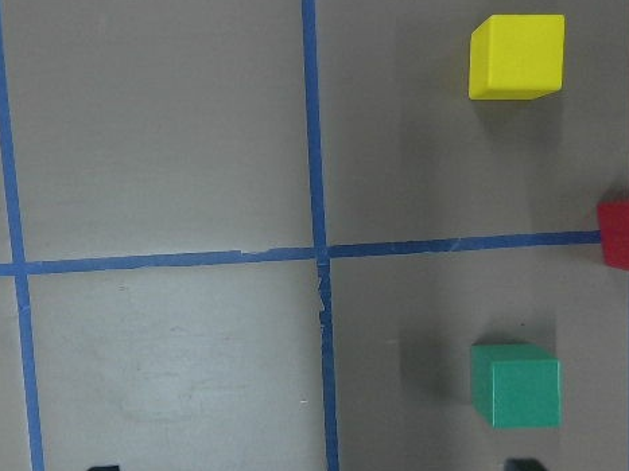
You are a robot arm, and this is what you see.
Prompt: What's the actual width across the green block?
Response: 0.061 m.

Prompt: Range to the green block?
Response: 0.440 m.

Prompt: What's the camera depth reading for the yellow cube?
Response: 0.421 m.

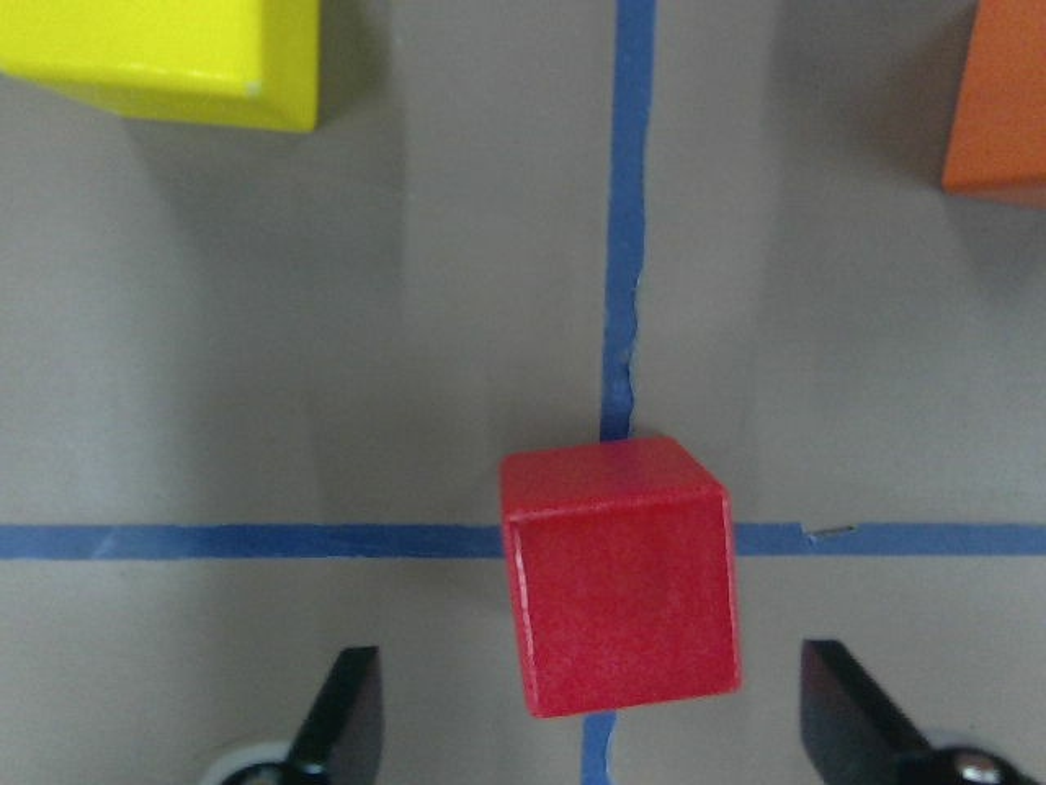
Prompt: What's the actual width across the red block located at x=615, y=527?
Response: 0.048 m.

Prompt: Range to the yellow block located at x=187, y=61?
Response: 0.138 m.

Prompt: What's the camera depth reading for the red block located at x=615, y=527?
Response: 0.161 m.

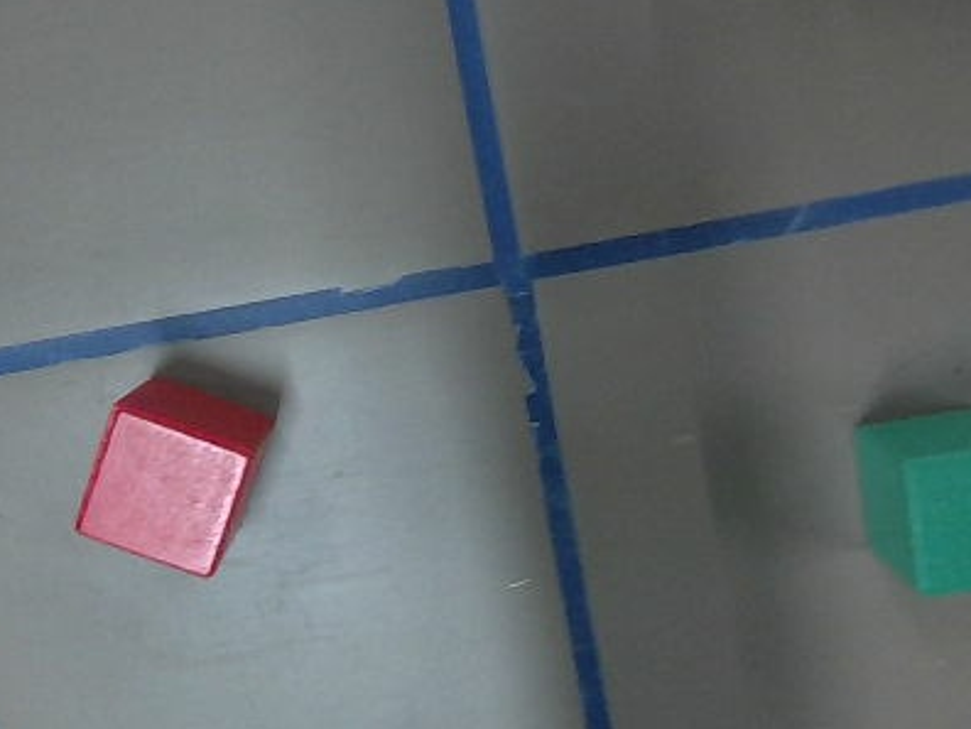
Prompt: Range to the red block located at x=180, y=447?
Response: 0.376 m.

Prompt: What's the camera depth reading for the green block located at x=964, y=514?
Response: 0.374 m.

